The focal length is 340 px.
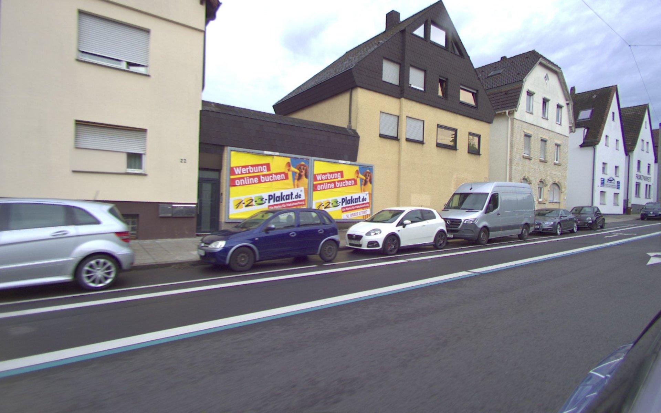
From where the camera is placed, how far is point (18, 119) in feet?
31.2

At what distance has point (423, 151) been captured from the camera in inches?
762

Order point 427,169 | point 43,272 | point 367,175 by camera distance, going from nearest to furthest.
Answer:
point 43,272
point 367,175
point 427,169

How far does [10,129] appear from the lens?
9.41 metres

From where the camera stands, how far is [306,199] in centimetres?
1526

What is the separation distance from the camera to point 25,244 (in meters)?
5.48

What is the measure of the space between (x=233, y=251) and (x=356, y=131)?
1060 cm

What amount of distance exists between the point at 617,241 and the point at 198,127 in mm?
17161

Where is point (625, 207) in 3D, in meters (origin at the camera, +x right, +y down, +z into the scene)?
(34.87, 0.49, 39.81)

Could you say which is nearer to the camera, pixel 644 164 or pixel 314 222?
pixel 314 222

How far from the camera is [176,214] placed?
1184cm

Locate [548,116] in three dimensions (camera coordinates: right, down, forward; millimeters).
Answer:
(18388, -6877, 28238)

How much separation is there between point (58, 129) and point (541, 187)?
1244 inches

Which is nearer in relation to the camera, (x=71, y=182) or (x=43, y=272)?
(x=43, y=272)

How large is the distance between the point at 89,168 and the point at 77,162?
353 mm

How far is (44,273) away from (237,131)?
862 centimetres

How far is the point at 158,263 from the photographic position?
8287 mm

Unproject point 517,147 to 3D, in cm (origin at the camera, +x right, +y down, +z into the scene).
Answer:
(1423, -397, 2540)

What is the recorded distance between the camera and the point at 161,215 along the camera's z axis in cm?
1167

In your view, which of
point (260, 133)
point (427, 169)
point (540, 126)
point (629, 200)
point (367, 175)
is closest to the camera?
point (260, 133)

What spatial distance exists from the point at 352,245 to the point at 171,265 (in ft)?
17.2

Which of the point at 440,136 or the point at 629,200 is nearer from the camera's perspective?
the point at 440,136

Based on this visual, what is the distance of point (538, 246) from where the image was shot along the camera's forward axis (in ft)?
40.4
